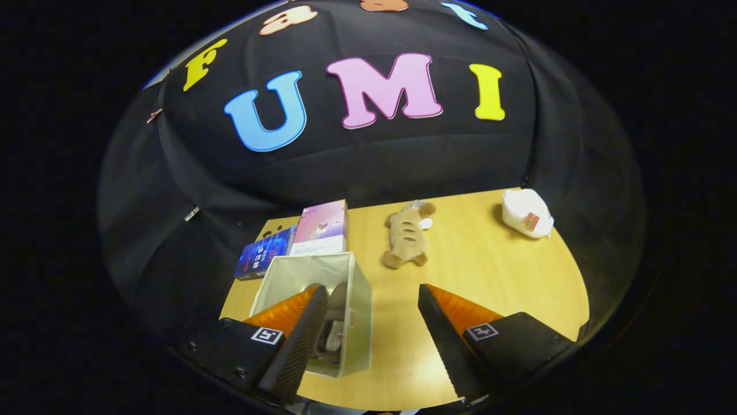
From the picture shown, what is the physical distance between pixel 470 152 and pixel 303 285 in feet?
2.601

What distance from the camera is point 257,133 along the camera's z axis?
542mm

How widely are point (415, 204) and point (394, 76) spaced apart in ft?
1.642

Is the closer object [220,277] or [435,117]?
[435,117]

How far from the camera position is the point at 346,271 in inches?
15.32

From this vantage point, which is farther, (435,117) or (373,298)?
(435,117)

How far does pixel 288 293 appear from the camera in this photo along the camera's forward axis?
15.25 inches

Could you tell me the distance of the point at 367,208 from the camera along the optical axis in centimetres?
73.9

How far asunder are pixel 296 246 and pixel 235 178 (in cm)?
53.5

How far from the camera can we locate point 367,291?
1.288ft

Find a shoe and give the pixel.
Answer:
[334,323]

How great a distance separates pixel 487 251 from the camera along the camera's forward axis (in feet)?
1.491

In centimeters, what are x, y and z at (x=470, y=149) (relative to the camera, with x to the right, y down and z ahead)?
(38.9, -30.0, 64.3)

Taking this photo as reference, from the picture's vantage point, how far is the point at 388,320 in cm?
36.5

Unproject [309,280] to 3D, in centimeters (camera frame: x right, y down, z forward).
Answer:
(-16.2, 19.1, 43.2)

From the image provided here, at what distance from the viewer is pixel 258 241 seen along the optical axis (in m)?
0.620

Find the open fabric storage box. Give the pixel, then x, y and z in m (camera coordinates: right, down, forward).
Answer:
[360, 300], at (-0.025, 0.183, 0.321)

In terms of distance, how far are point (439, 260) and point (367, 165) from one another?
44.8 cm

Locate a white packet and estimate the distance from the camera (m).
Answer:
(525, 213), 0.399 m

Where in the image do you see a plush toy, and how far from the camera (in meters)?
(407, 235), 0.488 meters

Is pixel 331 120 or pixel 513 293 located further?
pixel 331 120

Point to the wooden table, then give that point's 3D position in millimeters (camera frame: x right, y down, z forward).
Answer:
[489,276], at (296, 181, 391)
